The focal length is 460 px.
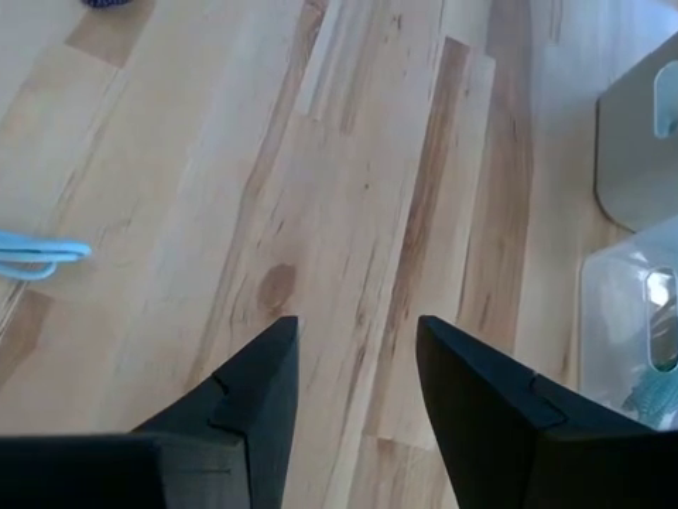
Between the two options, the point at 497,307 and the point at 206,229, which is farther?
the point at 497,307

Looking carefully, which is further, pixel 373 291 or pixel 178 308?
pixel 373 291

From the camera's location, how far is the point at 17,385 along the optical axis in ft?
0.632

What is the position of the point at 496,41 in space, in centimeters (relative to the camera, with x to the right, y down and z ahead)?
(12.1, -16.3, 35.7)

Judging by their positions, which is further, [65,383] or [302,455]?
[302,455]

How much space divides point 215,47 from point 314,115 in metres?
0.070

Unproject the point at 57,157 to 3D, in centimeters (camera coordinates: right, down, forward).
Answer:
(-14.1, -4.8, 22.2)

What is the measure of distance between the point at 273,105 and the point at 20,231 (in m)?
0.150

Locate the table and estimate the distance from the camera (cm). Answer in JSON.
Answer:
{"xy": [353, 352], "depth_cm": 25.2}

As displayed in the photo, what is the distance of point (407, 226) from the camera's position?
0.935 ft

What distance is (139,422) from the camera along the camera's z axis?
20.6 centimetres

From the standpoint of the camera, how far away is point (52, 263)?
199mm

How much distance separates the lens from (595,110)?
0.376 m

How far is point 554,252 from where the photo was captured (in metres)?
0.322

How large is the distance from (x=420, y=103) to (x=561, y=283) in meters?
0.155

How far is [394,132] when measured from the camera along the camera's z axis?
0.984 feet

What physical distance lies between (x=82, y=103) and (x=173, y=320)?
4.85 inches

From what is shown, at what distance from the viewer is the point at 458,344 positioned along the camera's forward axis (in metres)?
0.088
